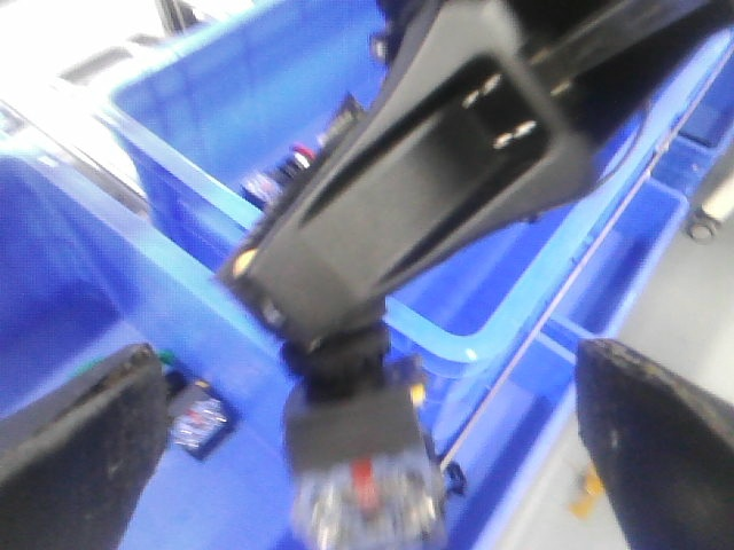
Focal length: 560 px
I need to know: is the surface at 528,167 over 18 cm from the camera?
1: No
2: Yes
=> 1
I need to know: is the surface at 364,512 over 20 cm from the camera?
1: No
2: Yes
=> 1
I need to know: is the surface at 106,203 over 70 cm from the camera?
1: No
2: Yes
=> 1
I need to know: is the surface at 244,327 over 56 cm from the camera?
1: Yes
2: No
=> 2
